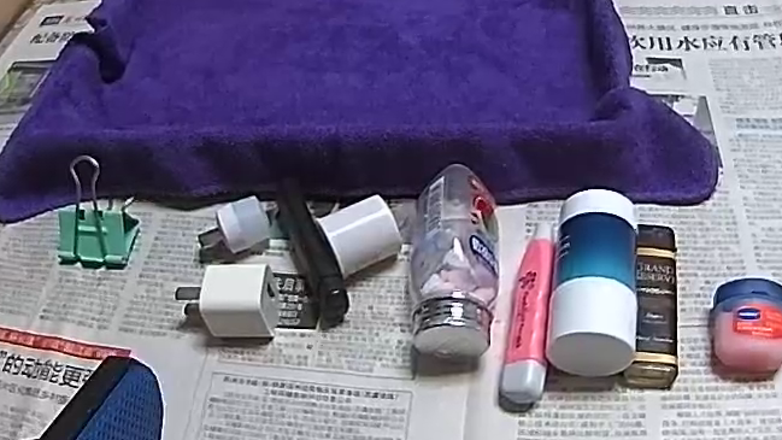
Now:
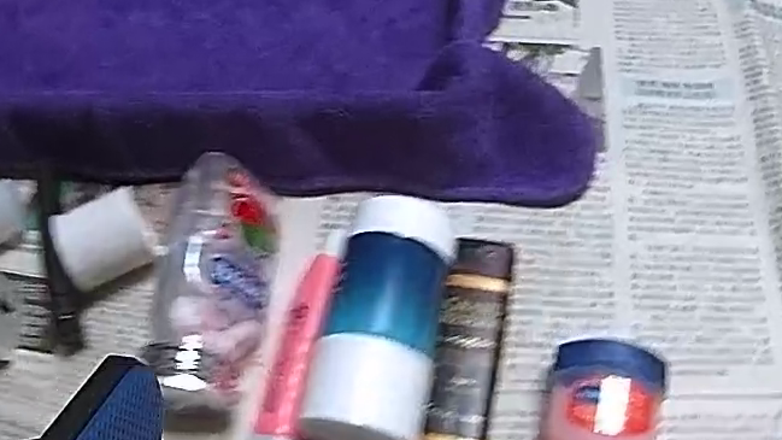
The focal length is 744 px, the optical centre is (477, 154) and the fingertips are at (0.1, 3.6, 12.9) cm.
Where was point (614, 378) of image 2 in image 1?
[762, 303]
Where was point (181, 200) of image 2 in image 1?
[427, 203]
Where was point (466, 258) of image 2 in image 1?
[644, 237]
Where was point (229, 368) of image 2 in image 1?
[487, 319]
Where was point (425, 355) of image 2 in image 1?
[633, 296]
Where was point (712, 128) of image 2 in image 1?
out of view
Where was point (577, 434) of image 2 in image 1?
[741, 344]
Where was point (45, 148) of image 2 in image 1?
[289, 171]
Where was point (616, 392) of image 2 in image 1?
[764, 312]
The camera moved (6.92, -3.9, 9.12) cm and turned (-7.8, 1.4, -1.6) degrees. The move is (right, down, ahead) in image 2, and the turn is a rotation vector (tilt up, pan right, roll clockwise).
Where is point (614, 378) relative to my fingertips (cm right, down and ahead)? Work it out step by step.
Match in image 1: (762, 303)
Lens distortion: large, but it mostly cancels out here
Without the rotation = (762, 303) rotated by (7.8, -1.4, 1.6) degrees = (734, 206)
Parallax in y = 206 − 378 = -172 px
Pixels from centre = 206 − 154 = 52 px
Depth = (focal length × move down − pixels from centre × move ahead) / parallax = (744 × (-3.9) − 52 × 9.12) / (-172) = (-2901.6 − 474.24) / (-172) = -3375.84 / (-172) = 19.6 cm
Right of the camera ≈ 3.8 cm
Down from the camera ≈ 6.2 cm
Offset = (right, down, depth) − fingertips = (3.8, 6.2, 19.6) − (0.1, 3.6, 12.9) = (3.7, 2.6, 6.7) cm
Is that point where the fingertips would close? no
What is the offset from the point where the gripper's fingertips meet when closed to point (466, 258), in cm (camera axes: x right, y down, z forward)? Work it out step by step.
Match in image 1: (644, 237)
Lens distortion: small
Without the rotation = (644, 237) rotated by (7.8, -1.4, 1.6) degrees = (623, 140)
Parallax in x = 623 − 466 = 157 px
Pixels from centre = 623 − 477 = 146 px
Depth = (focal length × move right − pixels from centre × move ahead) / parallax = (744 × 6.92 − 146 × 9.12) / 157 = (5148.48 − 1331.52) / 157 = 3816.96 / 157 = 24.3 cm
Right of the camera = (x − centre x) × depth / focal length = (466 − 477) × 24.3 / 744 = -0.4 cm
Down from the camera = (y − centre y) × depth / focal length = (258 − 154) × 24.3 / 744 = 3.4 cm
Offset = (right, down, depth) − fingertips = (-0.4, 3.4, 24.3) − (0.1, 3.6, 12.9) = (-0.5, -0.2, 11.4) cm
Is that point where the fingertips would close? no
